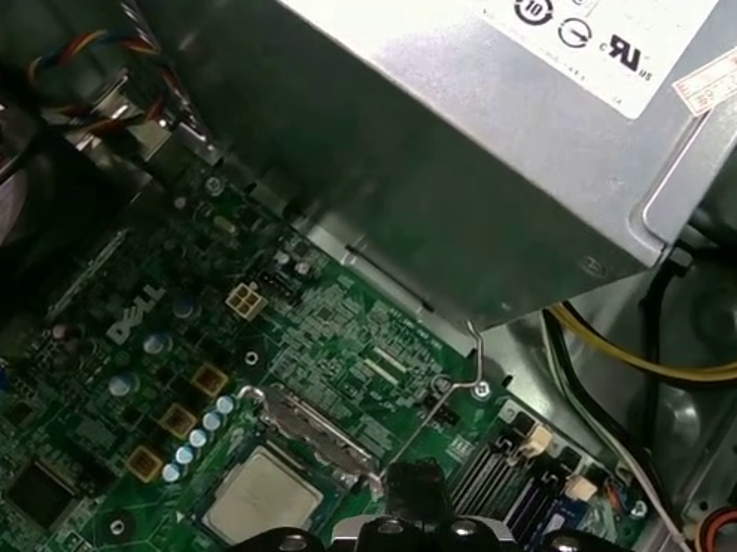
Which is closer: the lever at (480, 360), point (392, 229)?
point (392, 229)
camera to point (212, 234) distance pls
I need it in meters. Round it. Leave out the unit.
0.24
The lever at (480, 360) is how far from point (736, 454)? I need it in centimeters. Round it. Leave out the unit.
11
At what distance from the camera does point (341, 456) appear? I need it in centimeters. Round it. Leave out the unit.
22
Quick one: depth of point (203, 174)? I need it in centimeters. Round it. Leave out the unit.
24
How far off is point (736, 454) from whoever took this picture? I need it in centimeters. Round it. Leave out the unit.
23
